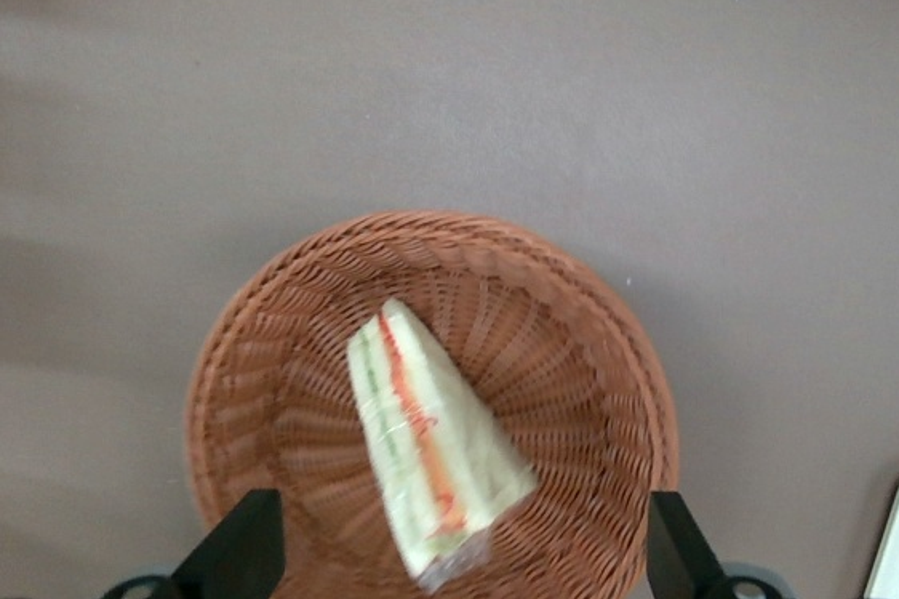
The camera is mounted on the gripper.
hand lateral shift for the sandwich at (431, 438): 1.2 inches to the left
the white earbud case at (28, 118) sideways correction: white earbud case not visible
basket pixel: (240, 373)
